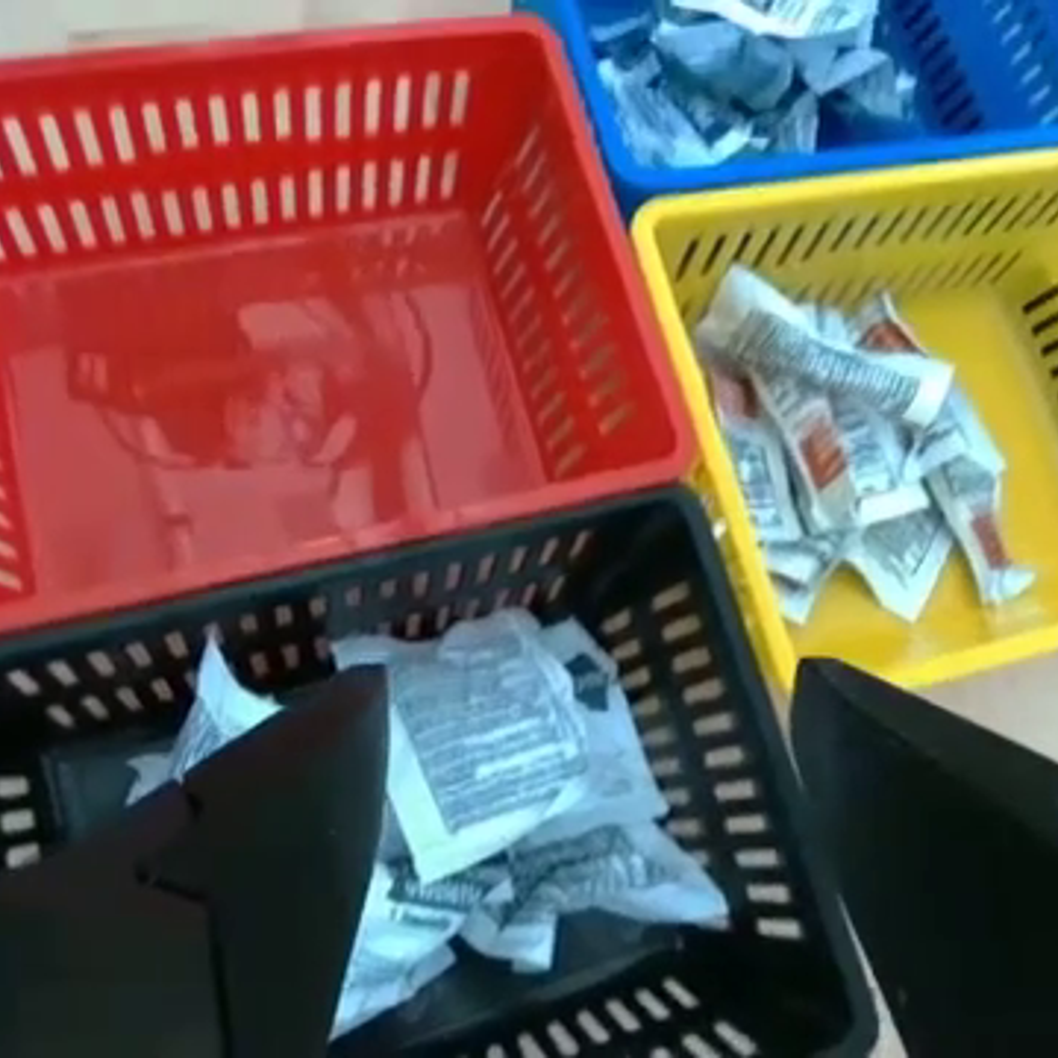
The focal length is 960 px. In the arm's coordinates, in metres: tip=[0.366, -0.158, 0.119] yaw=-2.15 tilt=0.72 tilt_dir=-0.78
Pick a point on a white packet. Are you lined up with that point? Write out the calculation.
White packet: pixel (486, 759)
Where the gripper would land if lowered straight down: (475, 771)
Error right in the picture ≈ 0.002 m
Error up in the picture ≈ 0.002 m
Picture right, in the arm's axes = (cos(yaw), sin(yaw)) = (cos(-2.15), sin(-2.15)) = (-0.547, -0.837)
Picture up, in the arm's axes = (-sin(yaw), cos(yaw)) = (0.837, -0.547)
Move = error right * picture right + error up * picture up = 0.002 * (-0.547, -0.837) + 0.002 * (0.837, -0.547) = (0.001, -0.003) m
Target = tip + move = (0.366, -0.158) + (0.001, -0.003) = (0.367, -0.161) m
Length of the move = sqrt(0.001^2 + (-0.003)^2) = 0.003 m
Lined up (within 0.02 m)? 0.003 < 0.02, so yes
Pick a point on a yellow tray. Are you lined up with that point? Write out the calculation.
Yellow tray: pixel (1050, 260)
Where the gripper would land if lowered straight down: (475, 771)
Error right in the picture ≈ 0.163 m
Error up in the picture ≈ 0.144 m
Picture right, in the arm's axes = (cos(yaw), sin(yaw)) = (cos(-2.15), sin(-2.15)) = (-0.547, -0.837)
Picture up, in the arm's axes = (-sin(yaw), cos(yaw)) = (0.837, -0.547)
Move = error right * picture right + error up * picture up = 0.163 * (-0.547, -0.837) + 0.144 * (0.837, -0.547) = (0.031, -0.215) m
Target = tip + move = (0.366, -0.158) + (0.031, -0.215) = (0.397, -0.373) m
Length of the move = sqrt(0.031^2 + (-0.215)^2) = 0.217 m
Lined up (within 0.02 m)? 0.217 >= 0.02, so no
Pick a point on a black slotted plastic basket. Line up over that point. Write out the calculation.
Black slotted plastic basket: pixel (4, 724)
Where the gripper would land if lowered straight down: (475, 771)
Error right in the picture ≈ -0.091 m
Error up in the picture ≈ 0.008 m
Picture right, in the arm's axes = (cos(yaw), sin(yaw)) = (cos(-2.15), sin(-2.15)) = (-0.547, -0.837)
Picture up, in the arm's axes = (-sin(yaw), cos(yaw)) = (0.837, -0.547)
Move = error right * picture right + error up * picture up = -0.091 * (-0.547, -0.837) + 0.008 * (0.837, -0.547) = (0.056, 0.072) m
Target = tip + move = (0.366, -0.158) + (0.056, 0.072) = (0.422, -0.086) m
Length of the move = sqrt(0.056^2 + 0.072^2) = 0.091 m
Lined up to begin with (within 0.02 m)? 0.091 >= 0.02, so no
